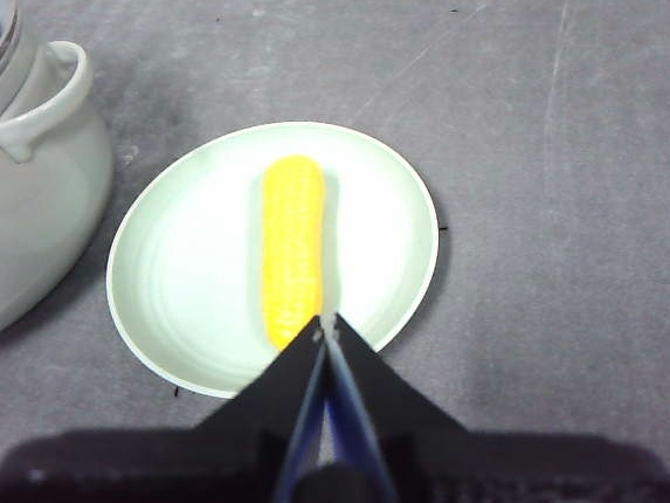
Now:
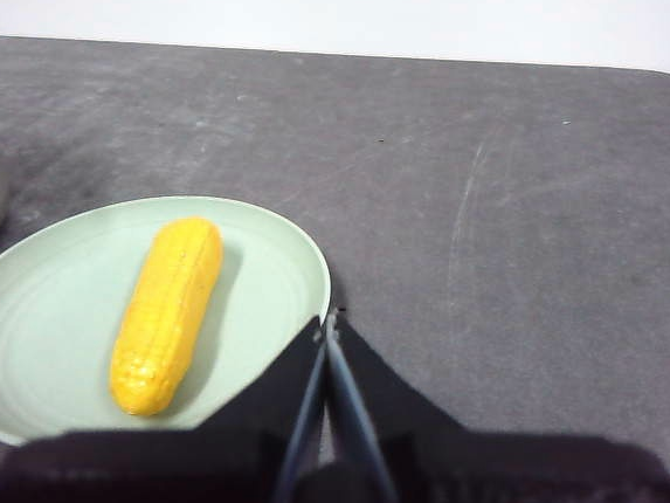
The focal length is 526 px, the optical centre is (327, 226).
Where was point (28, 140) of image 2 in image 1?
[95, 59]
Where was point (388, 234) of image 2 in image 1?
[478, 136]
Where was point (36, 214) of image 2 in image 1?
[136, 150]
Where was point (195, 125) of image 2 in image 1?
[253, 16]
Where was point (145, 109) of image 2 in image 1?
[196, 0]
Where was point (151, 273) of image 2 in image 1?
[272, 224]
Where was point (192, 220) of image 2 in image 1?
[292, 158]
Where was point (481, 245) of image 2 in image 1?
[575, 138]
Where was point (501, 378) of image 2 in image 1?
[603, 287]
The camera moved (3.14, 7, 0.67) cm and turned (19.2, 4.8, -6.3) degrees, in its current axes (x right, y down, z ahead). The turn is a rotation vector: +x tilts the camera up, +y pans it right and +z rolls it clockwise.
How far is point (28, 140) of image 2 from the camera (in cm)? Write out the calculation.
Same point in image 1: (95, 59)
Lens distortion: small
With the camera's turn undone = (95, 59) rotated by (-19.2, -4.8, 6.3) degrees = (65, 211)
Shift in y = 211 - 140 = 71 px
Pixels from centre = 211 - 226 = -15 px
Depth = (focal length × move down - pixels from centre × move ahead) / shift = (526 × 7 - (-15) × 0.67) / 71 = (3682 - (-10.05)) / 71 = 3692.05 / 71 = 52.0 cm
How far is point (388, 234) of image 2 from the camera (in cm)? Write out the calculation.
Same point in image 1: (478, 136)
Lens distortion: small
With the camera's turn undone = (478, 136) rotated by (-19.2, -4.8, 6.3) degrees = (431, 328)
Shift in y = 328 - 234 = 94 px
Pixels from centre = 328 - 226 = 102 px
Depth = (focal length × move down - pixels from centre × move ahead) / shift = (526 × 7 - 102 × 0.67) / 94 = (3682 - 68.34) / 94 = 3613.66 / 94 = 38.4 cm
